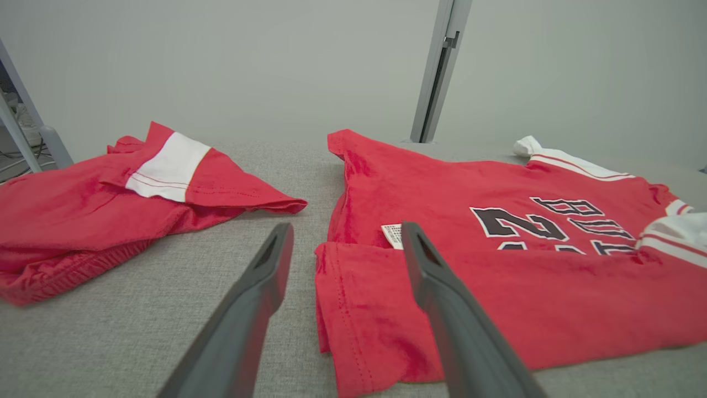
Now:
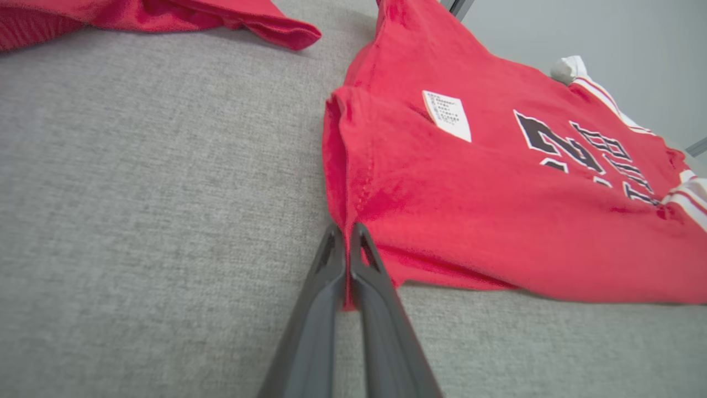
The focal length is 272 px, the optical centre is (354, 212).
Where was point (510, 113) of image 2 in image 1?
[467, 211]
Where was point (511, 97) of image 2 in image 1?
[468, 195]
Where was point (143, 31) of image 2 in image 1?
[197, 230]
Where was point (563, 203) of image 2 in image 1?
[517, 281]
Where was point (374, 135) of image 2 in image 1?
[342, 273]
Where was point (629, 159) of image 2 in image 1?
[601, 213]
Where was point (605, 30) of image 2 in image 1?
[564, 94]
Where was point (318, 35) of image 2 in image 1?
[305, 203]
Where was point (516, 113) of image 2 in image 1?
[472, 208]
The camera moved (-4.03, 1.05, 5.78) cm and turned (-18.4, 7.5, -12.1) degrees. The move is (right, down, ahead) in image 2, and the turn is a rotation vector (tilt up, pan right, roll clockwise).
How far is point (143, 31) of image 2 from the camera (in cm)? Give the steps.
Match in image 1: (197, 230)
Lens distortion: too large to triangulate
Depth ≈ 13.0 cm
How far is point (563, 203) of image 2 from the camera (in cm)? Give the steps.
Match in image 1: (517, 281)
Lens distortion: small
With the camera's turn undone = (517, 281) rotated by (18.4, -7.5, 12.1) degrees = (459, 217)
Parallax in x = 459 - 563 = -104 px
Pixels from centre = 459 - 354 = 105 px
Depth = (focal length · move right - pixels from centre · move ahead) / parallax = (272 · (-4.03) - 105 · 5.78) / (-104) = (-1096.16 - 606.9) / (-104) = -1703.06 / (-104) = 16.4 cm
